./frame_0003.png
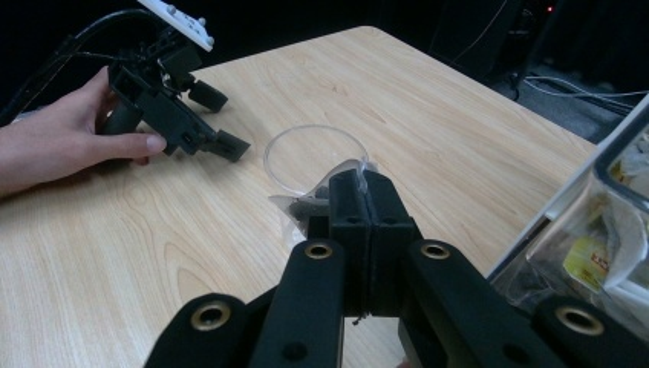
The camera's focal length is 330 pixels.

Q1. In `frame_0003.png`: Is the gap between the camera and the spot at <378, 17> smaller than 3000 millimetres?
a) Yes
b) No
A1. a

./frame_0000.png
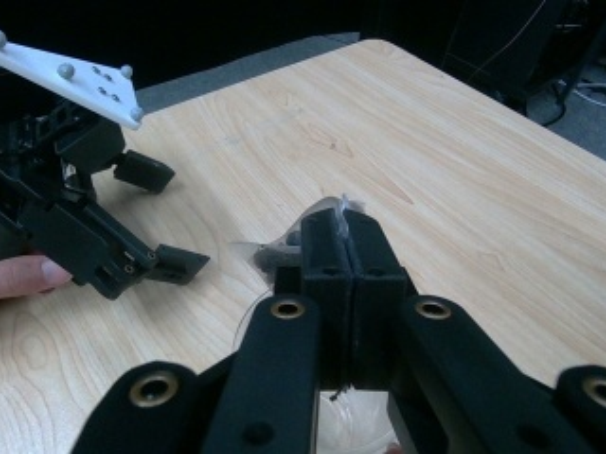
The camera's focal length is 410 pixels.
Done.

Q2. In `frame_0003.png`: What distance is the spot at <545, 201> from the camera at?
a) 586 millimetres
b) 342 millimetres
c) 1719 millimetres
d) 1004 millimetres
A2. b

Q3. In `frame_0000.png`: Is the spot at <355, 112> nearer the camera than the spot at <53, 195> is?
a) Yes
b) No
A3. b

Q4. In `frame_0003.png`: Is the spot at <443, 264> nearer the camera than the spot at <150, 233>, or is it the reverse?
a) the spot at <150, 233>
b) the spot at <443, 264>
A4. b

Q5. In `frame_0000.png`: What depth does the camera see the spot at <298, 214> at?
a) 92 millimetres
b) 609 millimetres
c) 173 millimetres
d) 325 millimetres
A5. d

